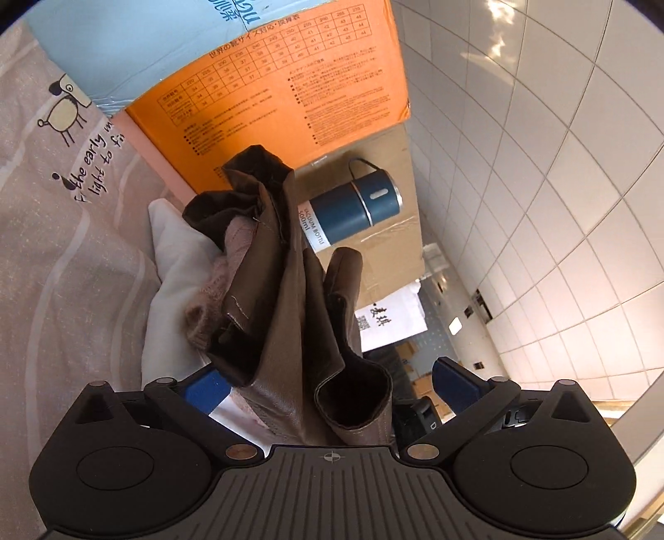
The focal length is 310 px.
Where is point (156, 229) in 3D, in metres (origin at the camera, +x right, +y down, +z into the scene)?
(-0.129, -0.041, 0.197)

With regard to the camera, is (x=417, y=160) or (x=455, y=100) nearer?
(x=455, y=100)

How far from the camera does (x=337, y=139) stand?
1.201ft

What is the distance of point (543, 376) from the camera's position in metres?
3.820

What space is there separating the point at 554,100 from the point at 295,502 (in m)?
2.601

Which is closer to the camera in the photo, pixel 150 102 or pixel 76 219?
pixel 76 219

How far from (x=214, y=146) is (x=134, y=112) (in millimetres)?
105

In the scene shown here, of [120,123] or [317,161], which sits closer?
[120,123]

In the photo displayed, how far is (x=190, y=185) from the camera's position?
321 millimetres

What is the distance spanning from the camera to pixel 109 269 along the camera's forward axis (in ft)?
0.414

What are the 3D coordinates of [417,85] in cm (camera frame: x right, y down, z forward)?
(114.7, -273.9, 349.4)

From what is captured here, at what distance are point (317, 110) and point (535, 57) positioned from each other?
92.07 inches

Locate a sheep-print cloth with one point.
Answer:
(62, 207)

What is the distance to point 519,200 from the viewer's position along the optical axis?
281.6cm

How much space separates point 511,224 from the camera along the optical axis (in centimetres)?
323.4

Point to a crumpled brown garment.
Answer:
(286, 315)

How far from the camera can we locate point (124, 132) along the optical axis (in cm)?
19.7

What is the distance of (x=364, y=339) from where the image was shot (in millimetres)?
913

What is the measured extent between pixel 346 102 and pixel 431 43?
3.459m
